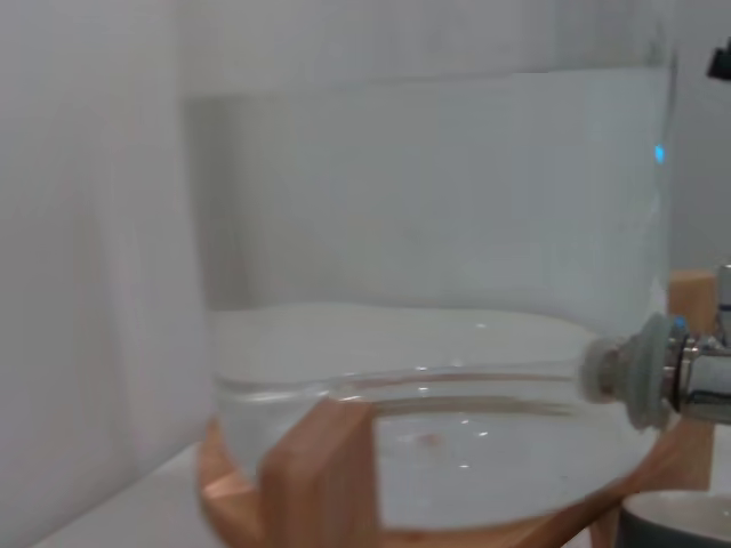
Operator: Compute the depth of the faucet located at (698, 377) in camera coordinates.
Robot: 0.184 m.
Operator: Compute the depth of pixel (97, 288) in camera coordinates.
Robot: 0.390 m.
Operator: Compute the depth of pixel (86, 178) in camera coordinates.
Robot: 0.377 m.
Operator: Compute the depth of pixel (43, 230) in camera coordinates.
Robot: 0.359 m.
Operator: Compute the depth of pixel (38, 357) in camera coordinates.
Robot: 0.364 m.
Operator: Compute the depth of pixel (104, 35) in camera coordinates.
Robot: 0.378 m.
